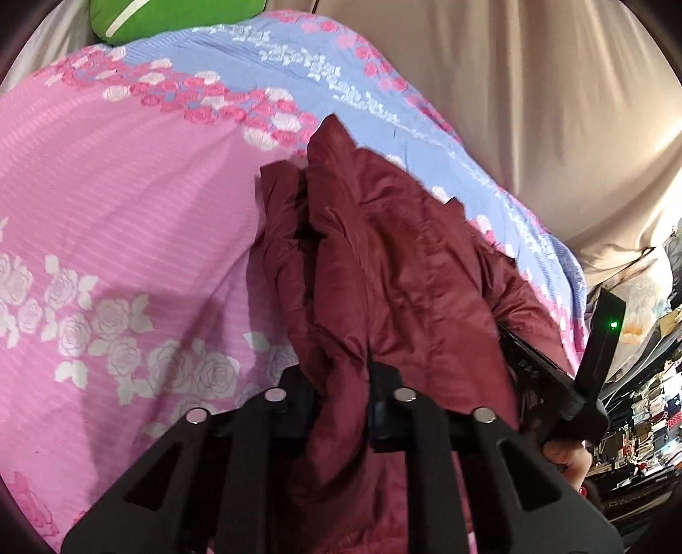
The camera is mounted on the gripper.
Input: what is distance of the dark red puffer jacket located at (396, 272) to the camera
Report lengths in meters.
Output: 0.163 m
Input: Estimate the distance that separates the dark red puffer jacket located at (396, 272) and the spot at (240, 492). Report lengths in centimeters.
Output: 14.4 cm
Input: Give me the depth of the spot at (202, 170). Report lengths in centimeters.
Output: 17.1 cm
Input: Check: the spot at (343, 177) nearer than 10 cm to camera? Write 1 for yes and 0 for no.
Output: 0
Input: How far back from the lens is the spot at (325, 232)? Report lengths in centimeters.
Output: 13.7 cm
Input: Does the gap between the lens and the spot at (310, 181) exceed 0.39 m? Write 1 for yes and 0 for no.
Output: 0
